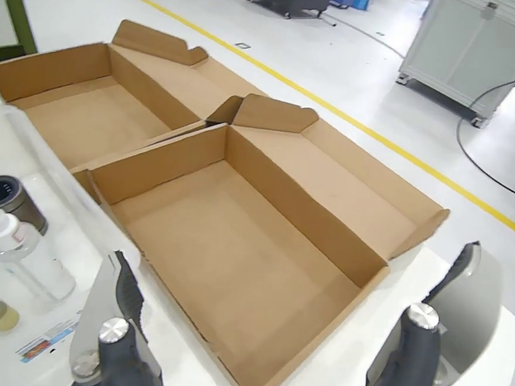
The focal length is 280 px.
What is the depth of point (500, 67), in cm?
198.7
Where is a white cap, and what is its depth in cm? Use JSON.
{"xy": [0, 226], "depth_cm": 21.4}
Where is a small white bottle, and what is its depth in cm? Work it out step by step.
Location: (16, 243)
Edge pixels: (5, 264), (38, 232)
Apparent size = sqrt((38 - 5)**2 + (264 - 232)**2) = 46 px
True size ~ 3.8 cm
Depth = focal length * true size / apparent size = 280 * 3.8 / 46 = 23.1 cm
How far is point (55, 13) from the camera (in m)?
2.101
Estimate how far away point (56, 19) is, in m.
2.035
